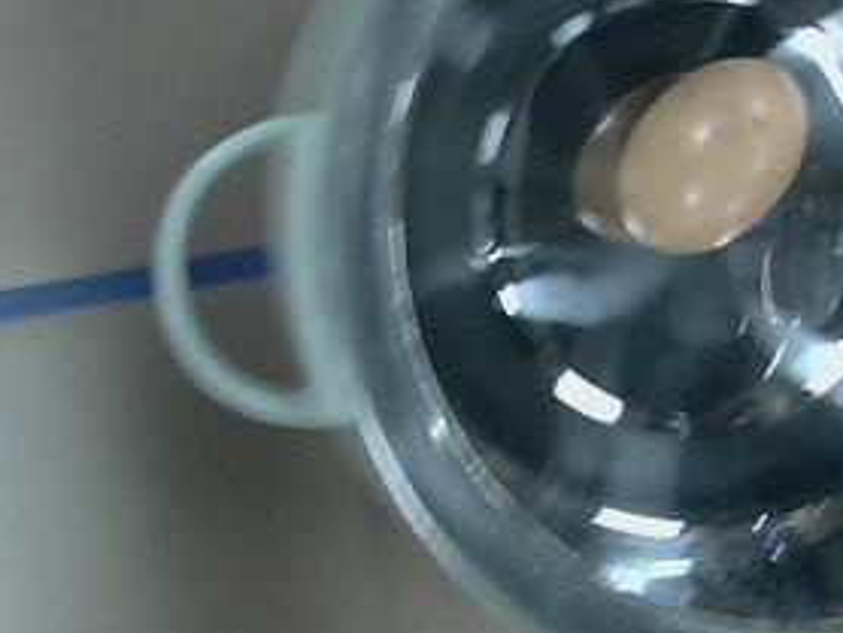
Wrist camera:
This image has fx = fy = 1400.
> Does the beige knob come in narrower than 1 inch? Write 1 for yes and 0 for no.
0
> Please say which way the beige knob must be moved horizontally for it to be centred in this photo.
left
